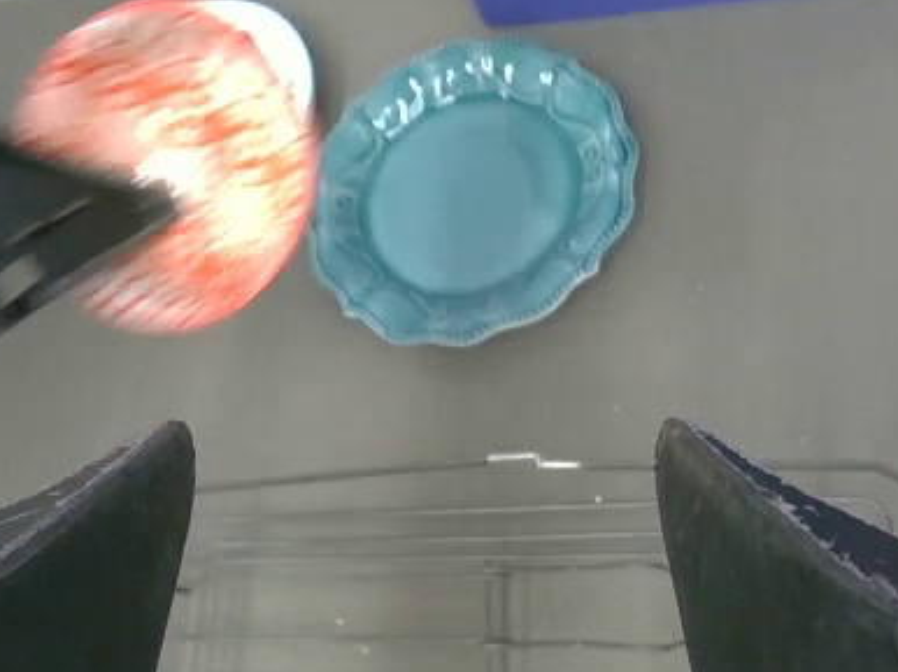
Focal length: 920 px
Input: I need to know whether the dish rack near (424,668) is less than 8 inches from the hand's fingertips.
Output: no
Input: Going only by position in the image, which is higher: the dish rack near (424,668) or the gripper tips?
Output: the gripper tips
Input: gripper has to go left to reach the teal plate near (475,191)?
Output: no
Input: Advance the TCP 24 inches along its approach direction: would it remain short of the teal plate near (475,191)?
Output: no
